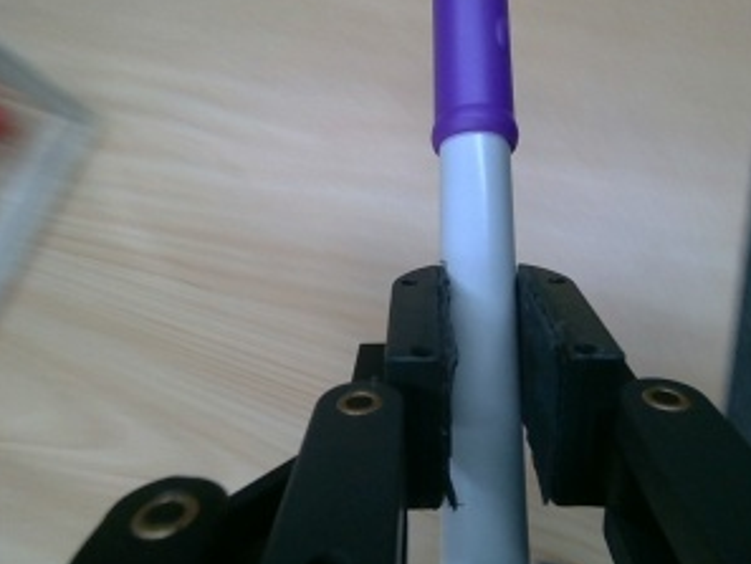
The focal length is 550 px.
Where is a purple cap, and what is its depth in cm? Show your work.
Pixel: (474, 92)
Endpoints: (436, 60), (509, 60)
Size in the image = 509 - 436 = 73 px
True size ≈ 1.6 cm
Distance from the camera = focal length · true size / size in the image = 550 · 1.6 / 73 = 12.1 cm
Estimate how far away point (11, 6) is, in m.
0.252
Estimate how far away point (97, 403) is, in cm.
18.5
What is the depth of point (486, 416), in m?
0.092
